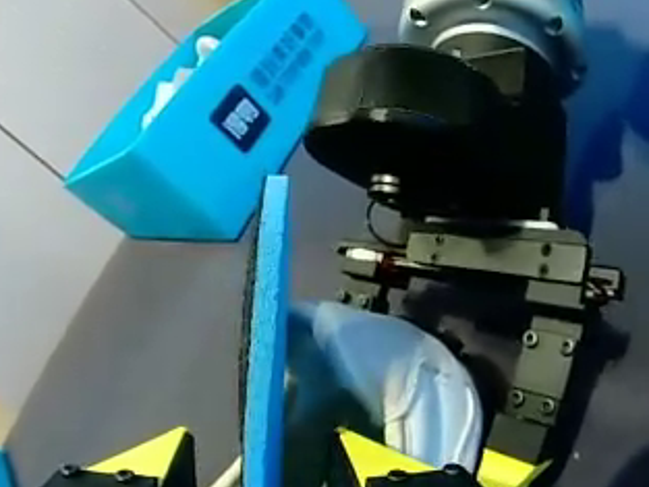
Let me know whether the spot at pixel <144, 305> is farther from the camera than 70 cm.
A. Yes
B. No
B.
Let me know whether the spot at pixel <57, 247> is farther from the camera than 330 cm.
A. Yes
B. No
B.
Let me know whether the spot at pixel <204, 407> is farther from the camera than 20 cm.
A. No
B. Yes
B.
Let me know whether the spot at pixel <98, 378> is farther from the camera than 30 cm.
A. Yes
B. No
A.
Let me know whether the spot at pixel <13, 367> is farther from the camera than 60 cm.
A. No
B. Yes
B.
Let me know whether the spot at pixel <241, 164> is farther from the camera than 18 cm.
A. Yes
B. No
A.
